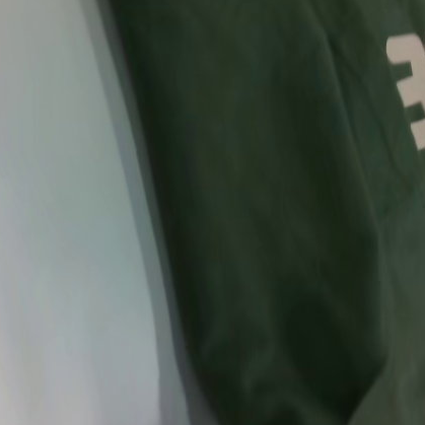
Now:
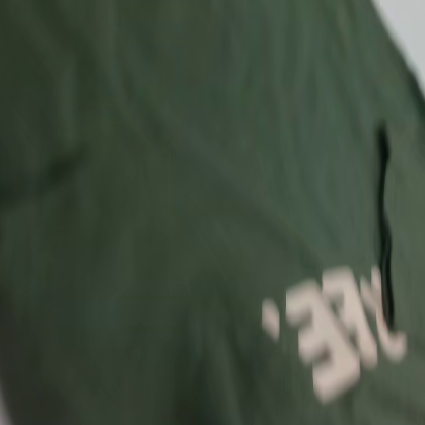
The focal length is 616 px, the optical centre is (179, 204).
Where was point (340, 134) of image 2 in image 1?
out of view
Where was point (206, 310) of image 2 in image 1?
[325, 65]
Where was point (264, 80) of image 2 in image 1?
out of view
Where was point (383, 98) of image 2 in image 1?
out of view
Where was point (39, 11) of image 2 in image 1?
out of view
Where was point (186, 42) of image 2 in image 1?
out of view
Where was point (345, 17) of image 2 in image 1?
out of view
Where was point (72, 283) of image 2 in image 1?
out of view
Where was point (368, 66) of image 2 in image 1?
out of view
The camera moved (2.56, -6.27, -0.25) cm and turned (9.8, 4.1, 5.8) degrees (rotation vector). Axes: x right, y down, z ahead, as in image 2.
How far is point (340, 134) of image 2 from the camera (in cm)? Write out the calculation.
In image 1: out of view, so can't triangulate
Depth by eye ≈ 42.2 cm
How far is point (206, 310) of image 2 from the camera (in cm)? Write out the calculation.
In image 1: (325, 65)
Lens distortion: small
With the camera's turn undone = (325, 65) rotated by (-9.8, -4.1, -5.8) degrees = (267, 162)
Parallax in y = 162 - 310 = -148 px
Pixels from centre = 162 - 204 = -42 px
Depth = (focal length * move down - pixels from centre * move ahead) / parallax = (616 * (-6.27) - (-42) * (-0.25)) / (-148) = (-3862.32 - 10.5) / (-148) = -3872.82 / (-148) = 26.2 cm
